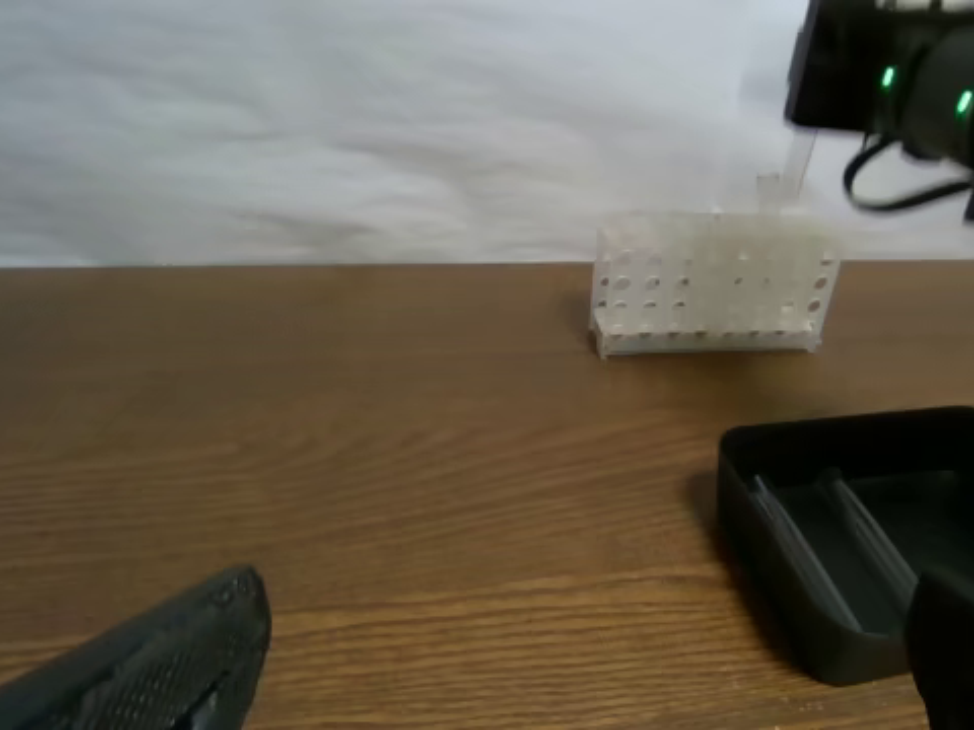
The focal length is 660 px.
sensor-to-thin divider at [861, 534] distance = 0.35 m
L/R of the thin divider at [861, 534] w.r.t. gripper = right
